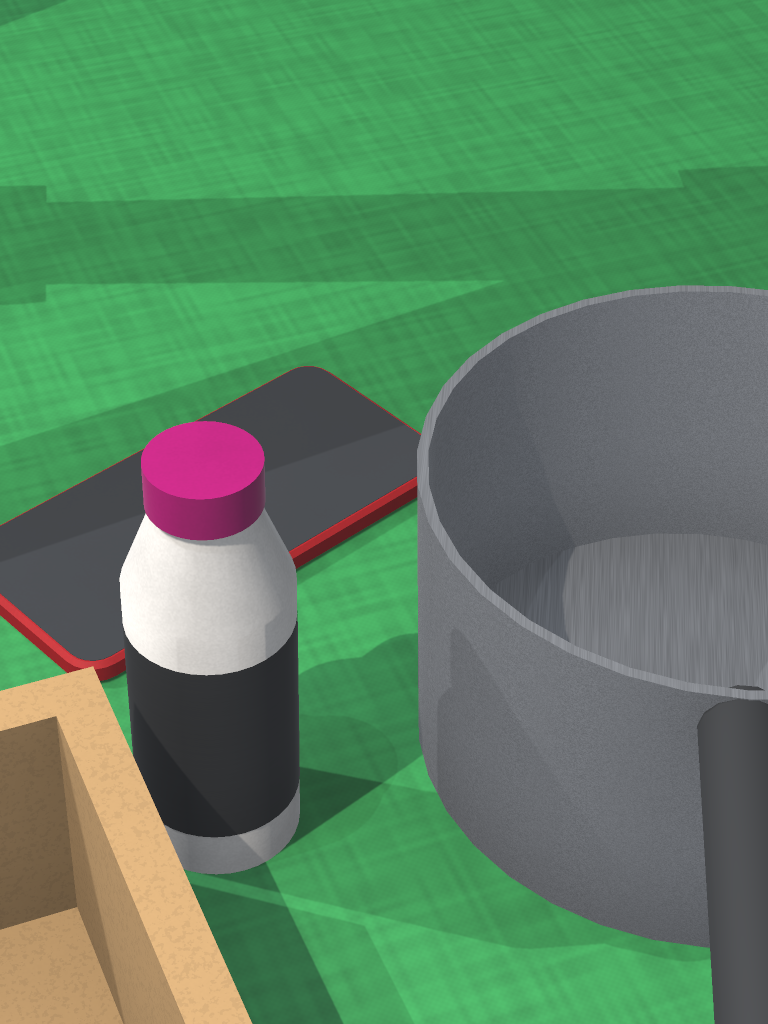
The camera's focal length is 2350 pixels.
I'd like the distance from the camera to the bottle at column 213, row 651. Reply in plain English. It's about 22.9 in away.
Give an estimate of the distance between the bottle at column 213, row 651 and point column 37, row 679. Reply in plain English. About 5.0 in, straight-line.
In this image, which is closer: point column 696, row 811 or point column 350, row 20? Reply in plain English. Closer: point column 696, row 811
